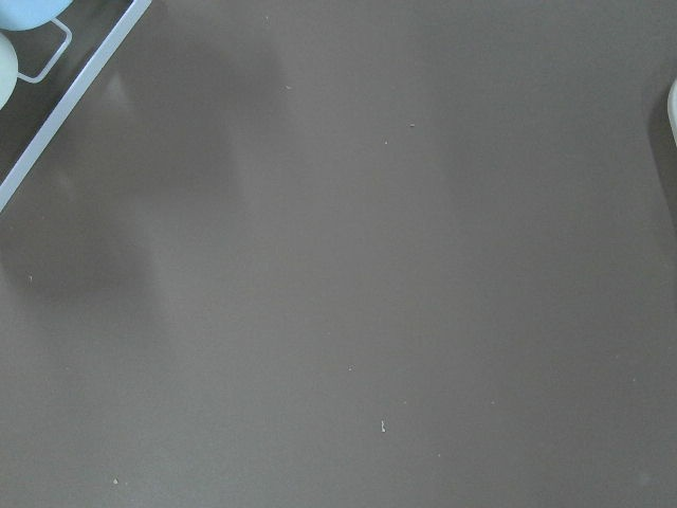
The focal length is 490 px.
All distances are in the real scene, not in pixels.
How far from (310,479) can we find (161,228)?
200 millimetres

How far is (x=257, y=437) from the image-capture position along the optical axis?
335 millimetres

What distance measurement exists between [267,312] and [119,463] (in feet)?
0.47

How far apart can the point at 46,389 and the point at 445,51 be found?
362 mm

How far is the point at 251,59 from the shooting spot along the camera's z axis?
1.125 feet

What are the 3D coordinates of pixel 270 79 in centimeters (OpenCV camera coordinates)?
(-4.8, -12.3, 34.2)

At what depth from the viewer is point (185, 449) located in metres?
0.34

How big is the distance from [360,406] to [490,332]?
10.2 cm

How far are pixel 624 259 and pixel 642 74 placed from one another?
0.13 m

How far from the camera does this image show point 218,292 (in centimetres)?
33.9

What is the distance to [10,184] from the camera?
13.45 inches

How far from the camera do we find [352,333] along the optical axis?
337 millimetres

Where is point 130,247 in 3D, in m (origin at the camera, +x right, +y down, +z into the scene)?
(-0.144, -0.007, 0.340)

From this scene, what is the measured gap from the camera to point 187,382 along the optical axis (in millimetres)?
337

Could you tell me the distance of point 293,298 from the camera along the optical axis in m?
0.34

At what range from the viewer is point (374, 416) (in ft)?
1.10

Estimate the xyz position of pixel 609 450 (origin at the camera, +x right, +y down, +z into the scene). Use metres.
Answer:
(0.183, 0.131, 0.332)

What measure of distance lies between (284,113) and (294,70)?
0.03 m
